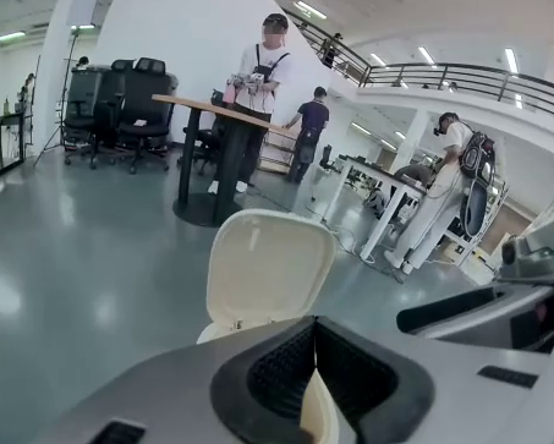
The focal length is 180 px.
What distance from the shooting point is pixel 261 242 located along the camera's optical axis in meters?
0.25

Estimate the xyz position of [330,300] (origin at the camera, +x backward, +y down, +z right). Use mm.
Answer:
(-958, 444, 293)

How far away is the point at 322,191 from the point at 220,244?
301.7 cm

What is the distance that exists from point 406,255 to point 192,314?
5.428 feet

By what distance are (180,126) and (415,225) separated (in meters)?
3.32

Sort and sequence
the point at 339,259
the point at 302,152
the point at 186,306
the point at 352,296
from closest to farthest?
the point at 186,306 → the point at 352,296 → the point at 339,259 → the point at 302,152

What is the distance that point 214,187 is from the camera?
1758mm

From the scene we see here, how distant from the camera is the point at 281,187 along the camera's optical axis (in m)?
2.55

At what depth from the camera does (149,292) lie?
71.4 cm

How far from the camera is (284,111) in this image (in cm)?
283.5

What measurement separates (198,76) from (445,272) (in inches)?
165.94

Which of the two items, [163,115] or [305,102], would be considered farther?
[305,102]

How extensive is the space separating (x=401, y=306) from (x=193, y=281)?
1.30m

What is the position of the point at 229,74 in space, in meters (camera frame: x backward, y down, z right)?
(-2.284, -2.100, -0.752)

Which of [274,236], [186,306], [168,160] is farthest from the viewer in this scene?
[168,160]

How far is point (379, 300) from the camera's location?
3.417ft

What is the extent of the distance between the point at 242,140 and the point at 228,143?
0.09m

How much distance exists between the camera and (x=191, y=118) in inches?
45.22

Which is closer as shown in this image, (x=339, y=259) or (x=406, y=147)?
(x=339, y=259)

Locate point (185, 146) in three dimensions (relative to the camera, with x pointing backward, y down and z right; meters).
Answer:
(-1.233, -0.529, -0.654)

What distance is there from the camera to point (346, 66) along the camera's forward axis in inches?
154.68

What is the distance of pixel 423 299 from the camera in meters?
1.14
